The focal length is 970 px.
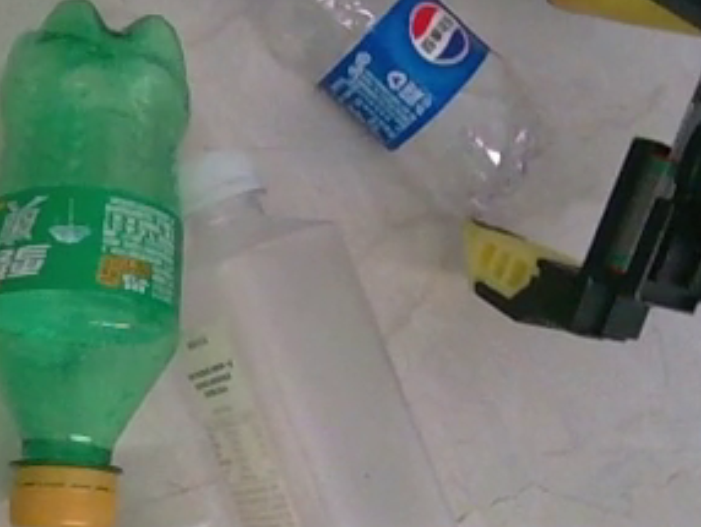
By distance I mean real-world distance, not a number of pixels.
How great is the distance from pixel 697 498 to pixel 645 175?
22.0cm

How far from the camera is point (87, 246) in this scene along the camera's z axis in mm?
259

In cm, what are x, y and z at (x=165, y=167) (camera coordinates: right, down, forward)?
(-5.7, -2.9, 29.0)

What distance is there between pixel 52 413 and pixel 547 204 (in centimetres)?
29.6

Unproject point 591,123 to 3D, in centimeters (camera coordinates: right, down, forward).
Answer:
(12.3, -7.3, 52.8)

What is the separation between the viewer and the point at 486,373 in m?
0.428

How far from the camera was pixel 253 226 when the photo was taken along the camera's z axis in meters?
0.320

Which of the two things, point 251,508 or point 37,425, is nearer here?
point 37,425

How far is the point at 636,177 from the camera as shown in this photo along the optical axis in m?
0.339

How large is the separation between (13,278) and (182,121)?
81 mm

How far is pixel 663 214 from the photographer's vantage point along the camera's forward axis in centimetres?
33.3

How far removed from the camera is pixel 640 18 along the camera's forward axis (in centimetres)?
38.4

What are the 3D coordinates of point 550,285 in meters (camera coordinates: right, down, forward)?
(0.069, 0.008, 0.358)

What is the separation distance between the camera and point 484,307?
0.438 m

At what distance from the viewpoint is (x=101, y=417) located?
265mm

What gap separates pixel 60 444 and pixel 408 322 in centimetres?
18.3

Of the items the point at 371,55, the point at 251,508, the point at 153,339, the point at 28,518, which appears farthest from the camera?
the point at 371,55

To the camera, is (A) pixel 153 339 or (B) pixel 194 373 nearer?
(A) pixel 153 339

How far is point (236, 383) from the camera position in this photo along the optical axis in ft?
0.986

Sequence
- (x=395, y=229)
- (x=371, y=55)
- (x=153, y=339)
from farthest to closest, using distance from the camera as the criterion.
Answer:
(x=395, y=229)
(x=371, y=55)
(x=153, y=339)

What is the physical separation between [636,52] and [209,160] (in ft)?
1.104

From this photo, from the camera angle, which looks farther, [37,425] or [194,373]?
[194,373]

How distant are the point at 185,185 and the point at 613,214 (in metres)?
0.145
